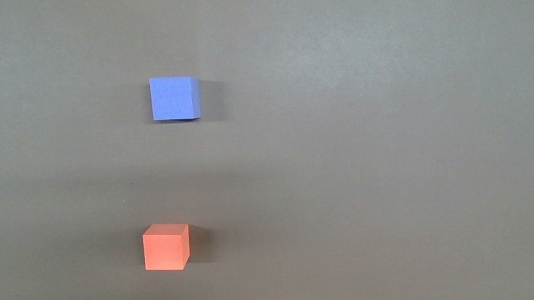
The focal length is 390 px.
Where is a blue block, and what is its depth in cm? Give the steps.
Pixel: (173, 95)
Opposite edges: (151, 99), (199, 97)
Size in pixels = sqrt((199 - 151)^2 + (99 - 97)^2) = 48 px
Actual size ≈ 7.0 cm
Distance = focal length * actual size / size in pixels = 390 * 7.0 / 48 = 56.9 cm
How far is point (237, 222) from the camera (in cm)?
67.5
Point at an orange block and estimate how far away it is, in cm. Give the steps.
Pixel: (167, 246)
Opposite edges: (144, 247), (189, 247)
Size in pixels = 189 - 144 = 45 px
Actual size ≈ 7.2 cm
Distance = focal length * actual size / size in pixels = 390 * 7.2 / 45 = 62.4 cm
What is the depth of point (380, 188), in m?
0.662
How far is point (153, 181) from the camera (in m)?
0.655
